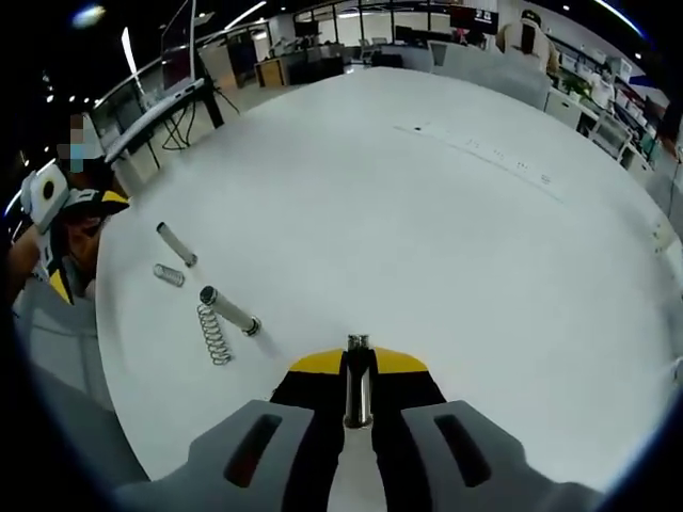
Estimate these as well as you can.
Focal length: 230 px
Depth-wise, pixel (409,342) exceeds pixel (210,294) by 32 mm.
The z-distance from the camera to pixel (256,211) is 236 mm.
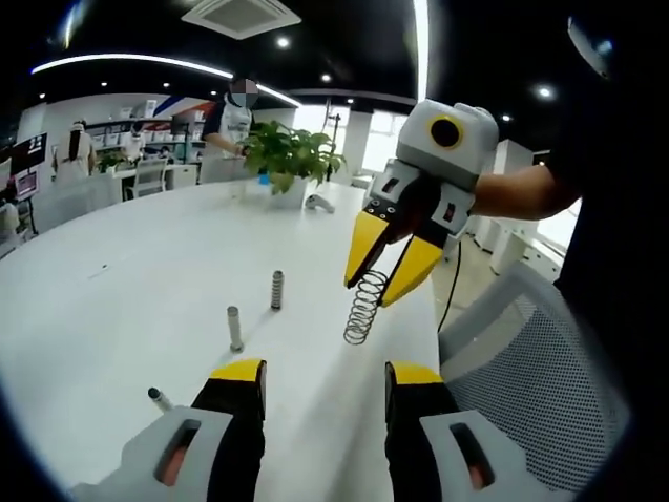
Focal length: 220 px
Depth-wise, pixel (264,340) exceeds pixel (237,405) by 172 mm.
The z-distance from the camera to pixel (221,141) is 1092 mm.
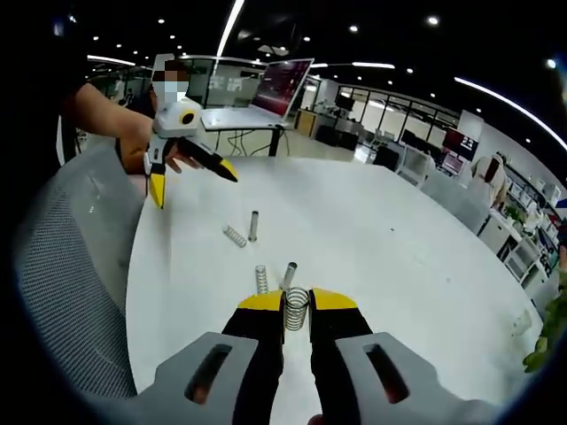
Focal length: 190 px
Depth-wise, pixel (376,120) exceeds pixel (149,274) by 4895 mm.
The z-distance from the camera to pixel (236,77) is 4507 mm.
